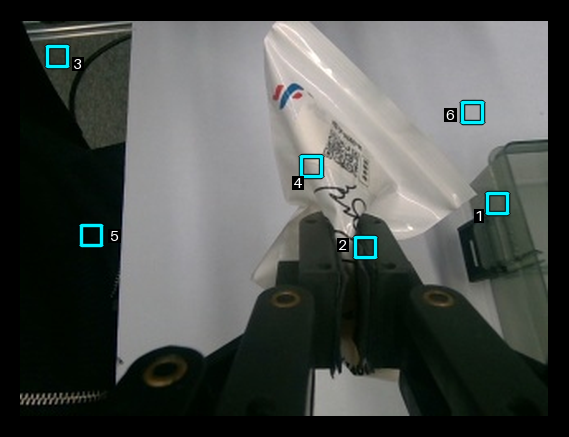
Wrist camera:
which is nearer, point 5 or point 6 point 6
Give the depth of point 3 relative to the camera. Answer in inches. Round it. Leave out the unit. 41
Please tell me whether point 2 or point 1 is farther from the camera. point 1
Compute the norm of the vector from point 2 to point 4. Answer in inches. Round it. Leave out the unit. 1
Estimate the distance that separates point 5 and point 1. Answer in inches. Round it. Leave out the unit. 10
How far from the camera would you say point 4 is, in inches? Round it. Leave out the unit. 3
